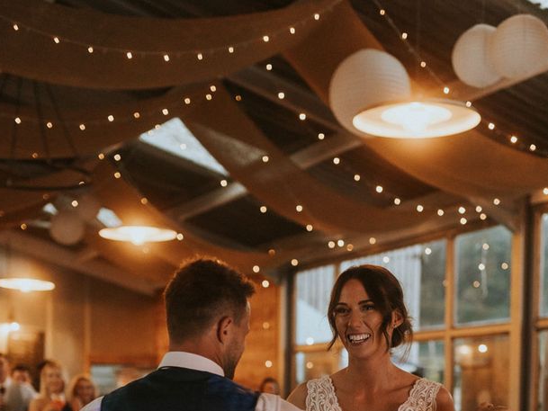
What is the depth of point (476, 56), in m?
4.512
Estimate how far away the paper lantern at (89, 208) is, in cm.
914.8
